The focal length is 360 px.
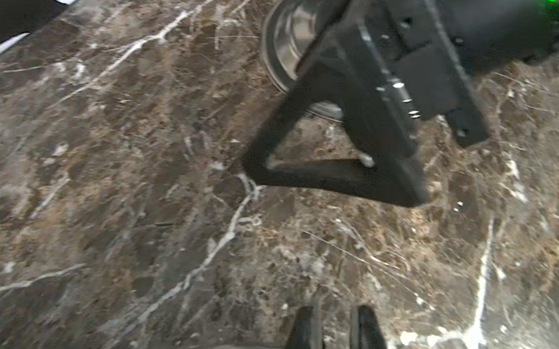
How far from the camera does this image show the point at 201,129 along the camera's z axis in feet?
1.312

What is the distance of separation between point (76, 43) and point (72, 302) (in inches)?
12.03

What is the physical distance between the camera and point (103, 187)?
381 mm

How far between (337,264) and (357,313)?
0.741 feet

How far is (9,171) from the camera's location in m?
0.401

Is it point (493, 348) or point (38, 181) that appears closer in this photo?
point (493, 348)

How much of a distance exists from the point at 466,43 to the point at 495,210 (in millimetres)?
250

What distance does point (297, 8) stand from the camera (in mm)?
465

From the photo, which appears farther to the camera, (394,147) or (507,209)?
(507,209)

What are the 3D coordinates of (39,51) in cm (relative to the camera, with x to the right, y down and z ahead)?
(-29.3, -14.8, 48.1)

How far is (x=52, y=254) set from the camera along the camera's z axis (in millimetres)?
356

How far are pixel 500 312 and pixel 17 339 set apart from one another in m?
0.378

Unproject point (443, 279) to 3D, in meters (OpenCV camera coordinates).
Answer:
(0.141, 0.083, 0.300)

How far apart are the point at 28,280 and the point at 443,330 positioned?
34.2cm

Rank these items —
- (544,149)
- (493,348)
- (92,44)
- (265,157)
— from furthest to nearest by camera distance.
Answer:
(92,44), (544,149), (493,348), (265,157)

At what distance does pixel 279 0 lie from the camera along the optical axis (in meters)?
0.483

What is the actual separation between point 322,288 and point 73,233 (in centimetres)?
22.6

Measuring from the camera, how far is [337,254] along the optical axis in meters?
0.322

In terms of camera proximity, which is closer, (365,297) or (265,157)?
(265,157)

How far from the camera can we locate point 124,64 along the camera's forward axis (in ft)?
1.499

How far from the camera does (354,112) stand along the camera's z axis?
0.114 meters

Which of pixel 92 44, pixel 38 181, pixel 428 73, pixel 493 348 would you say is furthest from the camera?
pixel 92 44

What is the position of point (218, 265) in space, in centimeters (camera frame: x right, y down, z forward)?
(-4.8, 7.0, 33.3)
